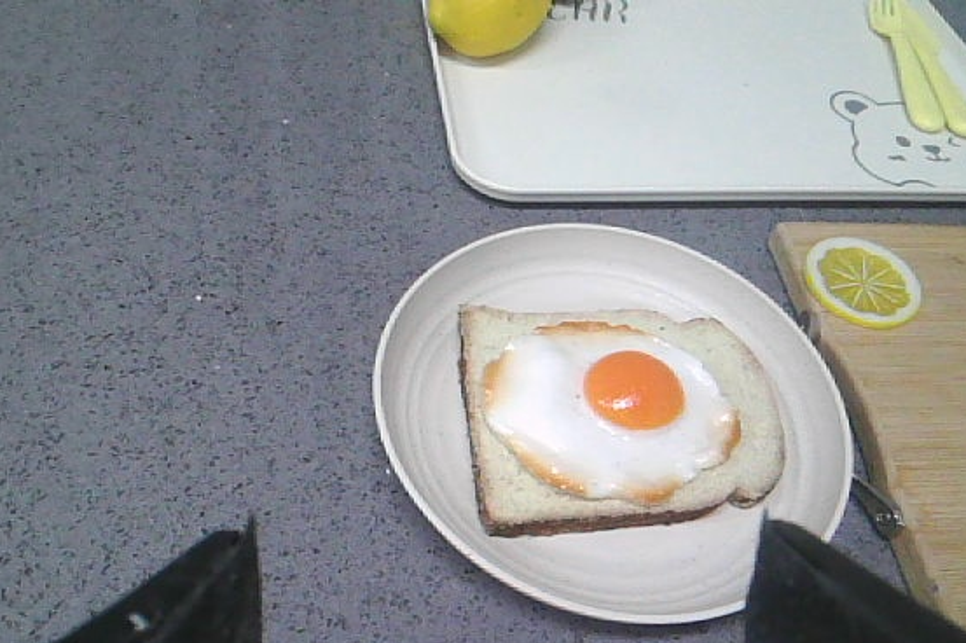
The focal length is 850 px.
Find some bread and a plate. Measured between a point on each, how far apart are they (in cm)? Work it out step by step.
Bread: pixel (521, 505), depth ≈ 32.3 cm
Plate: pixel (680, 572), depth ≈ 33.2 cm
Offset in the image plane ≈ 6.7 cm
Depth offset = 33.2 − 32.3 = 0.9 cm
Straight-line distance = √(offset in the image plane² + depth offset²) = √(6.7² + 0.9²) = 6.8 cm
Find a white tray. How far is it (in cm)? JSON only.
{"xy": [633, 100], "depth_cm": 52.0}
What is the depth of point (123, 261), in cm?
38.9
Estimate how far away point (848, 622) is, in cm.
8.3
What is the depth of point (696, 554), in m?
0.34
